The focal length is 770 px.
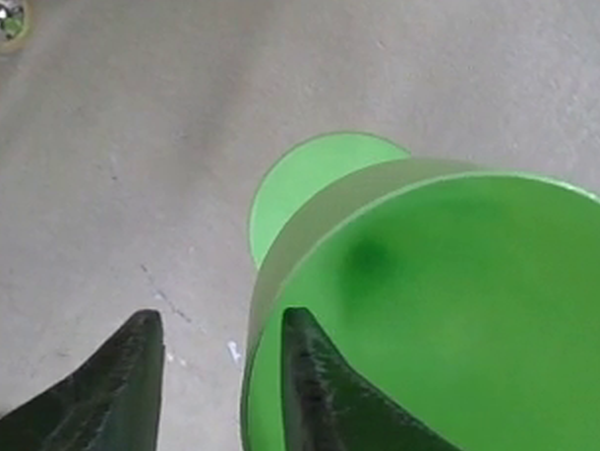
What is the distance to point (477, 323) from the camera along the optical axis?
8.07 inches

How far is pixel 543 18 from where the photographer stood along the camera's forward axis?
292mm

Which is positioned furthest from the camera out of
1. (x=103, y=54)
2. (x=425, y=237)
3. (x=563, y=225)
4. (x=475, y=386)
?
(x=103, y=54)

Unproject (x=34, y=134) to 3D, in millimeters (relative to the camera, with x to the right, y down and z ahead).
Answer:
(-100, -34, 283)

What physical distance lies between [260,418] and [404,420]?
5.8cm

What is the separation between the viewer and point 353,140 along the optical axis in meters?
0.29

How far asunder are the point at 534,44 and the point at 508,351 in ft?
0.48

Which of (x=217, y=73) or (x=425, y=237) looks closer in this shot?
(x=425, y=237)

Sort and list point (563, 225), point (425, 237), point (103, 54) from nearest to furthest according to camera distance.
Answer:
point (563, 225)
point (425, 237)
point (103, 54)

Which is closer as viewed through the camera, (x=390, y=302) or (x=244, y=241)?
(x=390, y=302)

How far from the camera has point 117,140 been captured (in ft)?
0.94

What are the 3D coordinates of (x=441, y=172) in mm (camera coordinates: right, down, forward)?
(24, -9, 134)

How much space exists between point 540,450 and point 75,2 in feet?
0.71

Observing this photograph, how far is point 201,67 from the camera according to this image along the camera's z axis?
284mm

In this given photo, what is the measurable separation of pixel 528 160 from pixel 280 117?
98mm

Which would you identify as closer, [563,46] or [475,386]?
[475,386]

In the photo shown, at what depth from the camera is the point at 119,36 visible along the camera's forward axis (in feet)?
0.92

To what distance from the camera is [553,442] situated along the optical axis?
17.0cm

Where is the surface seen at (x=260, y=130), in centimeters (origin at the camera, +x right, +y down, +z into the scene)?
(-1.5, -3.6, 29.0)

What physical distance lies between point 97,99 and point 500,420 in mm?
183

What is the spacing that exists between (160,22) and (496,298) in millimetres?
161

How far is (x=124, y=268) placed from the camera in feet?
0.97

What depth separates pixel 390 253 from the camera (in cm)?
24.1
